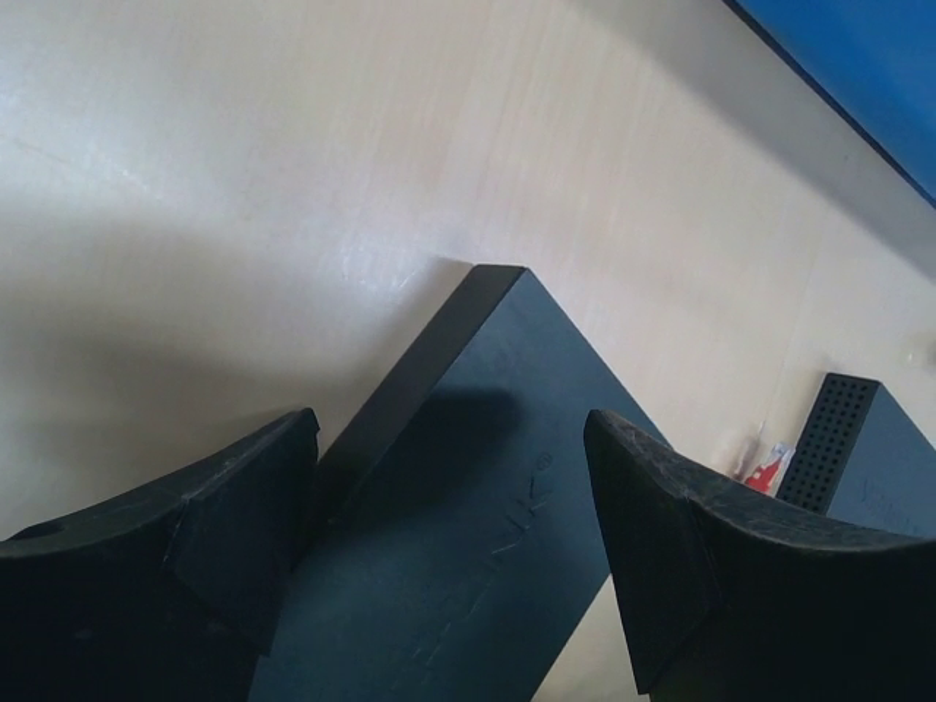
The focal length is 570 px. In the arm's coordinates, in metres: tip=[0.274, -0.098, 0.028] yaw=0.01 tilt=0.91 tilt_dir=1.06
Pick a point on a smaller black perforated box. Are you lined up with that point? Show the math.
Smaller black perforated box: pixel (863, 468)
Going straight down, the gripper lands at: (449, 421)
Gap right in the image ~ 0.235 m
Gap up in the image ~ -0.058 m
Image right, in the arm's axes = (cos(yaw), sin(yaw)) = (cos(0.01), sin(0.01)) = (1.000, 0.010)
Image up, in the arm's axes = (-sin(yaw), cos(yaw)) = (-0.010, 1.000)
Move = gap right * image right + gap up * image up = 0.235 * (1.000, 0.010) + (-0.058) * (-0.010, 1.000) = (0.236, -0.056) m
Target = tip + move = (0.274, -0.098) + (0.236, -0.056) = (0.510, -0.154) m
Length of the move = sqrt(0.236**2 + (-0.056)**2) = 0.243 m
Lined up (within 0.02 m)? 0.243 >= 0.02, so no
